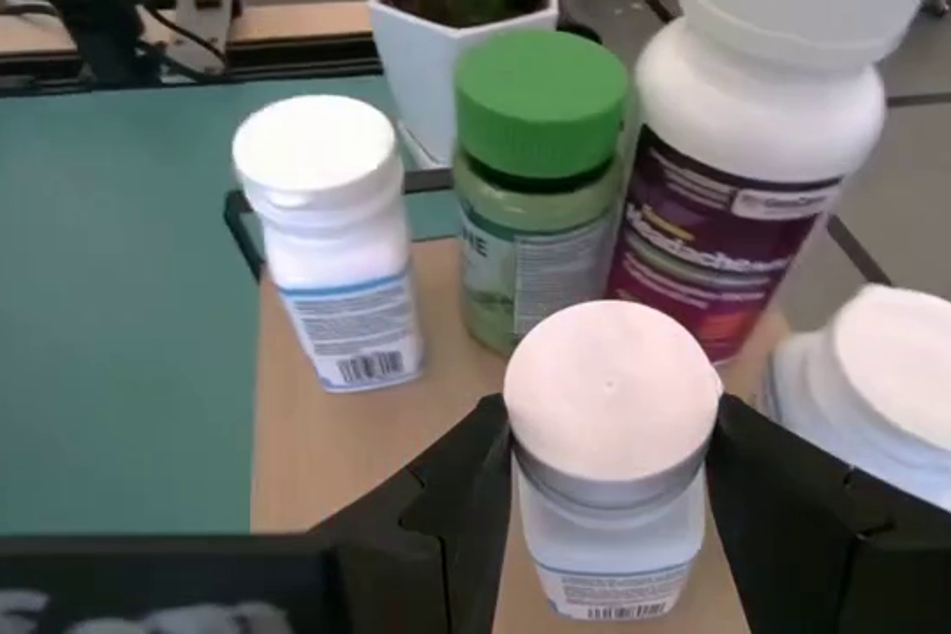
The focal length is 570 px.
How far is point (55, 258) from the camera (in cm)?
39.2
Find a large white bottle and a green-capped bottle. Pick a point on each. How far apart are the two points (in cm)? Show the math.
Large white bottle: at (758, 143), depth ≈ 13.0 cm
Green-capped bottle: at (543, 176), depth ≈ 14.7 cm
Offset in the image plane ≈ 4.9 cm
Depth offset = 14.7 - 13.0 = 1.7 cm
Total distance = √(offset in the image plane² + depth offset²) = √(4.9² + 1.7²) = 5.2 cm
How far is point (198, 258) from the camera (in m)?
0.40
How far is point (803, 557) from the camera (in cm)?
6.8
